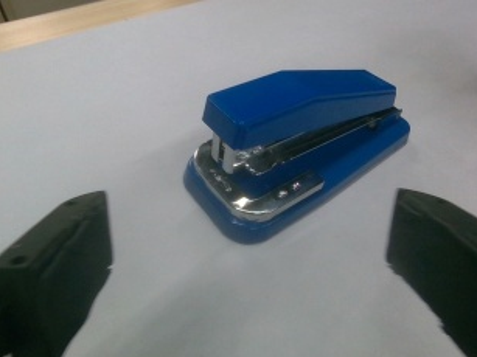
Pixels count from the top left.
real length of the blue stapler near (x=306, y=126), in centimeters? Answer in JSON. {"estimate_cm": 11.6}
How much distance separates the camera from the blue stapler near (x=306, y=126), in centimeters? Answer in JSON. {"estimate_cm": 14.6}
